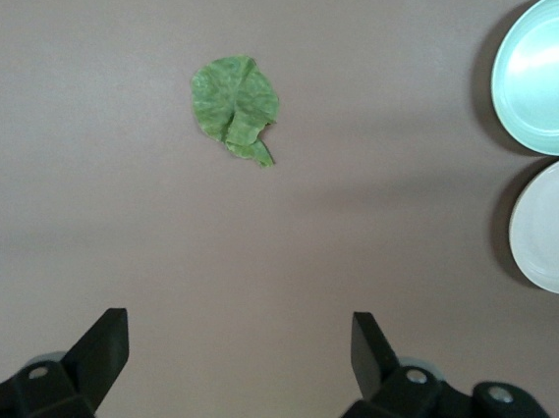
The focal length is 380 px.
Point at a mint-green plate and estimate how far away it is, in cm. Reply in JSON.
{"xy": [532, 86], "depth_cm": 47.8}
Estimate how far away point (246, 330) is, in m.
0.559
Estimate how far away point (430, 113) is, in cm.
49.2
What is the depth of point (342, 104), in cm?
49.1
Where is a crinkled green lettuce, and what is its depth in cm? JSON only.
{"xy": [234, 98], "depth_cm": 48.7}
